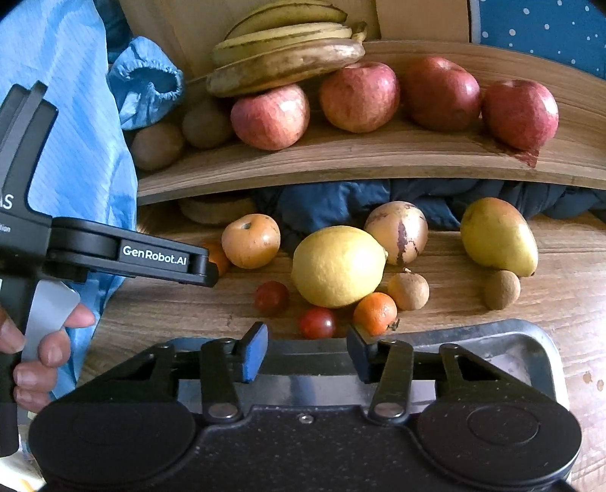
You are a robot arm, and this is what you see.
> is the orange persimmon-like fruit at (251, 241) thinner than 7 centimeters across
yep
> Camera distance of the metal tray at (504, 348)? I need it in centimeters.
Roughly 14.2 centimeters from the viewpoint.
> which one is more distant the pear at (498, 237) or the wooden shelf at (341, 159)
The wooden shelf is deeper.
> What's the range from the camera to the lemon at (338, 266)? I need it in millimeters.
It's about 170 millimeters away.
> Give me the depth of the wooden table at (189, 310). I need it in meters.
Maybe 0.229 meters.
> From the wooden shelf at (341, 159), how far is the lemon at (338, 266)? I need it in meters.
About 0.085 meters, straight-line.
